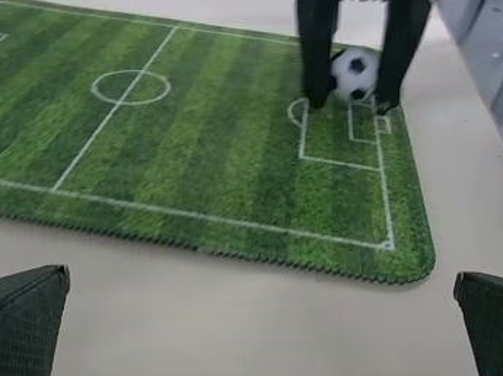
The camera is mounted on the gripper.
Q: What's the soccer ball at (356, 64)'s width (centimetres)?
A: 1.8 centimetres
